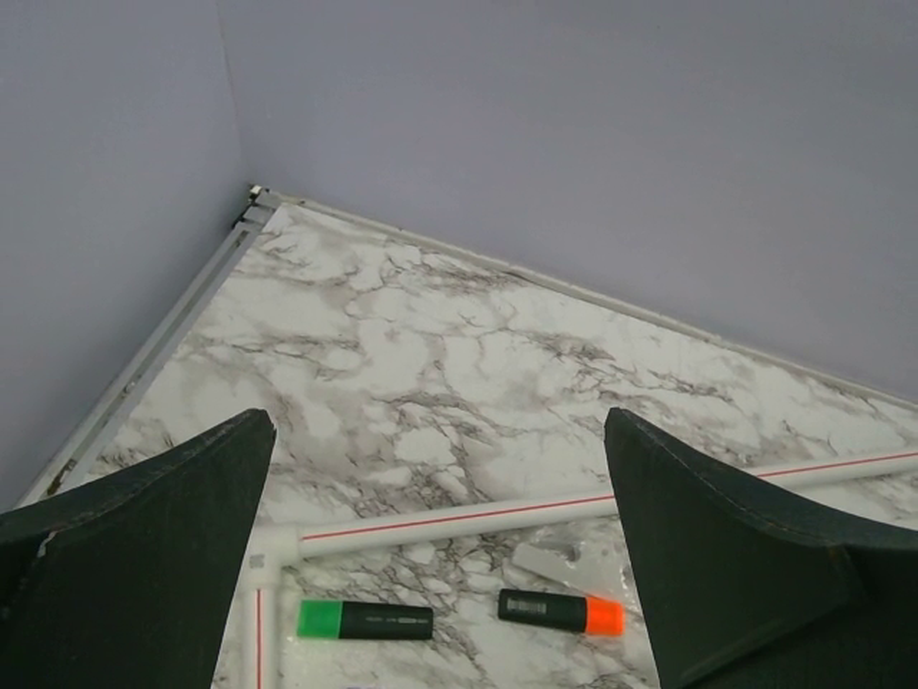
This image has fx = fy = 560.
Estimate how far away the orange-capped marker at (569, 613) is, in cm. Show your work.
Physical size ~ 10.7 cm
Edge pixels: (498, 604), (623, 620)
Apparent size = sqrt((623 - 498)**2 + (620 - 604)**2) = 126 px
Distance = focal length * physical size / apparent size = 560 * 10.7 / 126 = 47.6 cm
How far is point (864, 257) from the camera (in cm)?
55.8
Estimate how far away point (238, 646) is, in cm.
40.7
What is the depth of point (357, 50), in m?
0.537
